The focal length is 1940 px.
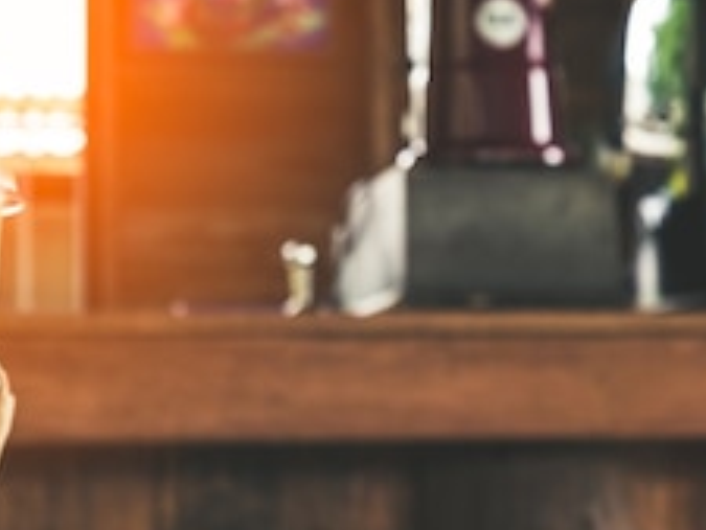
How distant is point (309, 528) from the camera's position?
201cm

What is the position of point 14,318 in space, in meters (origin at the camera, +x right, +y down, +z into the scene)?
(-0.33, 0.05, 1.91)

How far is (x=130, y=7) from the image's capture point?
5260mm

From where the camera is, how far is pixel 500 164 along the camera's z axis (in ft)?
7.20

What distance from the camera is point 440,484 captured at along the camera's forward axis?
2.03 m

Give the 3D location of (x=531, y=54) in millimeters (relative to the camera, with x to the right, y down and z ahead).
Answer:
(207, -243, 2237)

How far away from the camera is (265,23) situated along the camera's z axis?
210 inches

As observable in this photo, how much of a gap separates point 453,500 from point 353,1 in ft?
11.5

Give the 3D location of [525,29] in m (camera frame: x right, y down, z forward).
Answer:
(0.20, -0.27, 2.24)

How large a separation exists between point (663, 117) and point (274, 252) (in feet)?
9.59

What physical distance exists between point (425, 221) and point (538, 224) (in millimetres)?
128

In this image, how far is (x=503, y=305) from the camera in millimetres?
2173

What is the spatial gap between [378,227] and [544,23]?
31 centimetres

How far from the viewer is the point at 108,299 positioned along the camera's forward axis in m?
5.21

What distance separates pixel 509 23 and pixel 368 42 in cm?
314

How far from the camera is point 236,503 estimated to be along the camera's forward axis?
6.53ft

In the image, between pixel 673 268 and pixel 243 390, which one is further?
pixel 673 268

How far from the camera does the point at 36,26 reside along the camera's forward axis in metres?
5.41

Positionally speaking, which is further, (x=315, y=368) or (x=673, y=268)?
(x=673, y=268)

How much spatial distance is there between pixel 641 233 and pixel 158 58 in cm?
284

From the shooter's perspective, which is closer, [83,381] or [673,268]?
[83,381]
